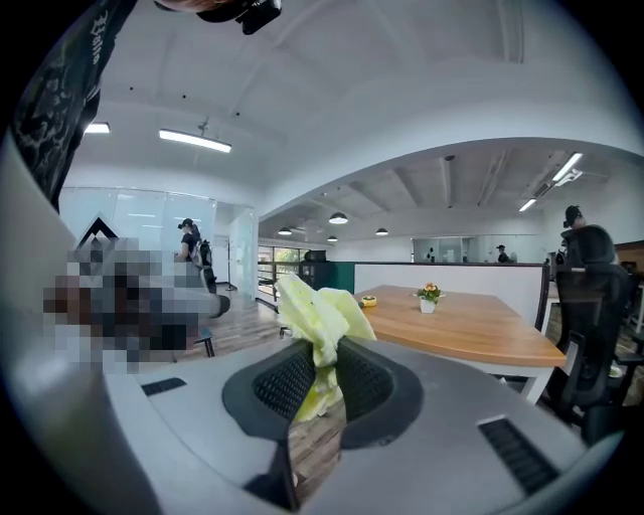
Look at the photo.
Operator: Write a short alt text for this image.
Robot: Wide-angle view of a gripper holding a yellow cloth near a wooden table in an office.
Operator: distance from the crumpled cloth at (320,316) to the spot at pixel (302,340)? (Unit: m)
Robot: ~0.02 metres
Operator: How far from the camera would you say the crumpled cloth at (320,316) is? (Unit: m)
Robot: ~0.10 metres
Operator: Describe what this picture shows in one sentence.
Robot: A gripper holds a crumpled pale yellow cloth in a bright office with a wooden table, a small potted plant with flowers, a black office chair and a few people in the background.
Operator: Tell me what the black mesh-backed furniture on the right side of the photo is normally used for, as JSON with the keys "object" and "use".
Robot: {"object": "office chair", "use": "sitting on, usually at a desk or table"}
